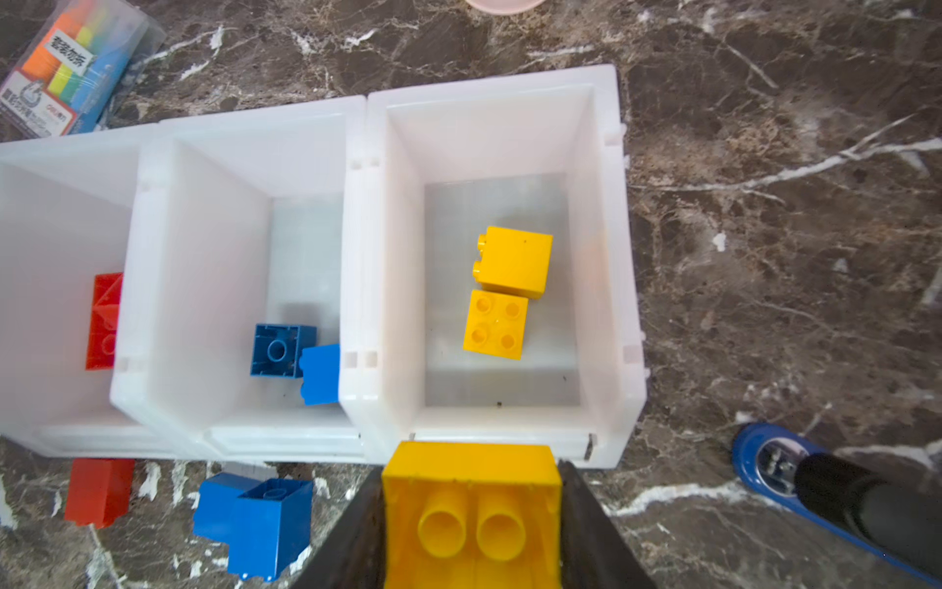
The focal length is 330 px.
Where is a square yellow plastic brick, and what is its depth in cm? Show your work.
Pixel: (495, 326)
Endpoints: (491, 354), (501, 294)
Size in pixels = √((501 - 491)² + (354 - 294)²) = 61 px
Physical size ≈ 3.1 cm
Distance from the camera = focal length × physical size / size in pixels = 330 × 3.1 / 61 = 16.8 cm
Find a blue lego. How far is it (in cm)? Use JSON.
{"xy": [319, 359], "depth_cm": 19.8}
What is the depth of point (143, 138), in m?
0.18
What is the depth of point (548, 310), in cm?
21.6
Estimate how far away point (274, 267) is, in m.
0.24
